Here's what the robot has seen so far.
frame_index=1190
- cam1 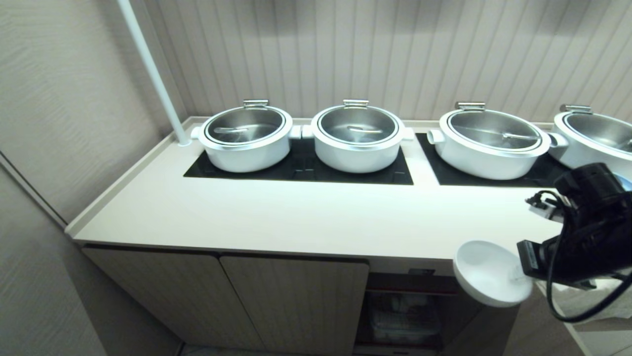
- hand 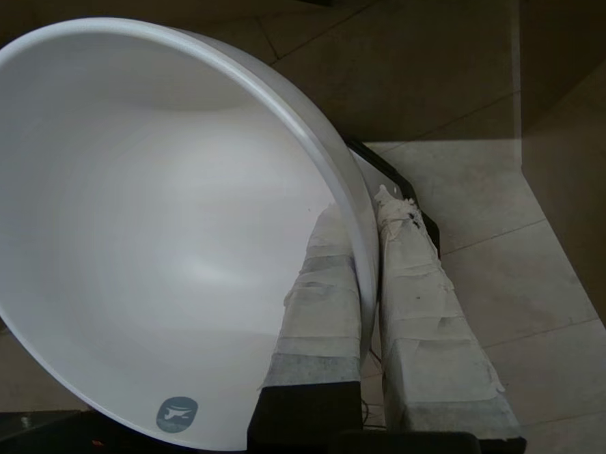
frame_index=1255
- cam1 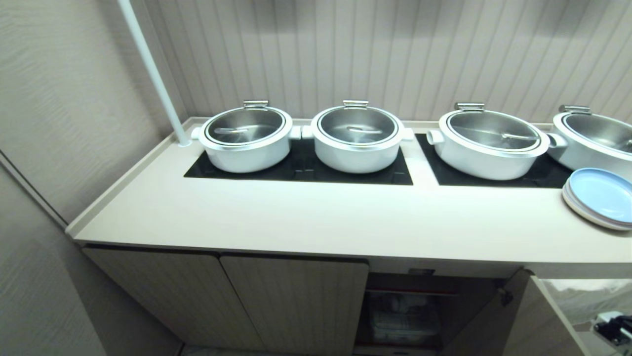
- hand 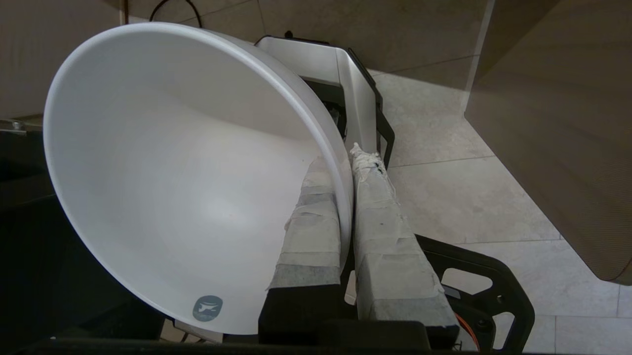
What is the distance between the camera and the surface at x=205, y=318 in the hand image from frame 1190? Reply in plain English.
Estimated at 17.7 cm.

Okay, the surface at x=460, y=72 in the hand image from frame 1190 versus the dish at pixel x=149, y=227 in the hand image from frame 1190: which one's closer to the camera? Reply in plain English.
The dish at pixel x=149, y=227 in the hand image from frame 1190 sits closer.

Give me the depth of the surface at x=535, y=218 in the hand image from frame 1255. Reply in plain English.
It's 111.9 cm away.

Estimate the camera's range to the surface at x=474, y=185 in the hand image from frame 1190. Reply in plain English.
The camera is 113.2 cm from the surface at x=474, y=185 in the hand image from frame 1190.

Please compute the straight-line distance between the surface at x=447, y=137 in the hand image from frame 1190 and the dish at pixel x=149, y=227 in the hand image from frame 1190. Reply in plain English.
Close to 104.9 cm.

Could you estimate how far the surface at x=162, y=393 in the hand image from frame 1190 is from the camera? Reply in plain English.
Around 16.3 cm.

